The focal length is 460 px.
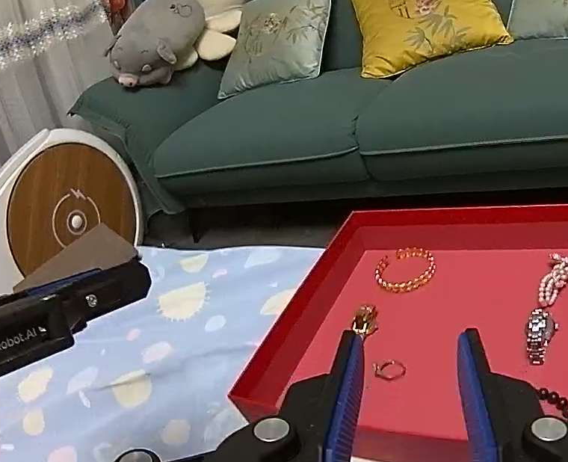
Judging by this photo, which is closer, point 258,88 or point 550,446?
point 550,446

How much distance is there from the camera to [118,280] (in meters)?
0.205

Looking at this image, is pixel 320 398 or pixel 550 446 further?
pixel 320 398

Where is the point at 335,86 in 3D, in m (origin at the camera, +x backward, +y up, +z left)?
(-1.167, 0.379, -0.124)

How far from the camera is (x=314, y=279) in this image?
400mm

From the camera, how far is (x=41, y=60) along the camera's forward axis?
57.77 inches

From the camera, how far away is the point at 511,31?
104.9 cm

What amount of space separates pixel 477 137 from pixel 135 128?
3.367ft

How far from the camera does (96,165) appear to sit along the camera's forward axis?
4.205ft

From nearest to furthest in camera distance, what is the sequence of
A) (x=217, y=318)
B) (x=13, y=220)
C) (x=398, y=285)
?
(x=398, y=285), (x=217, y=318), (x=13, y=220)

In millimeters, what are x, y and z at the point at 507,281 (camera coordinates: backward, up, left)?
(-359, -45, -189)

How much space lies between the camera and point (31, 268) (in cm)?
112.1

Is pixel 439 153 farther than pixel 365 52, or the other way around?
pixel 365 52

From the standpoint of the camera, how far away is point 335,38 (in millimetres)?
1387

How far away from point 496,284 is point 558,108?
55.4 cm

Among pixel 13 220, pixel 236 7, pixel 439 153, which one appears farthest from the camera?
pixel 236 7

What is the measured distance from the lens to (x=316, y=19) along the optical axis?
1332mm

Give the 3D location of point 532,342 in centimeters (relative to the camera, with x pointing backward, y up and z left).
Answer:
(-27.7, -7.9, -16.7)

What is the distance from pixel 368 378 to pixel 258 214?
1281mm

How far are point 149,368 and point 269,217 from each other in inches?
44.75

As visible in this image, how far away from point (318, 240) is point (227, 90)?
24.28 inches

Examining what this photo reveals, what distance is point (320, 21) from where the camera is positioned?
1332 mm

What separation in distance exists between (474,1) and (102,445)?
1.264m
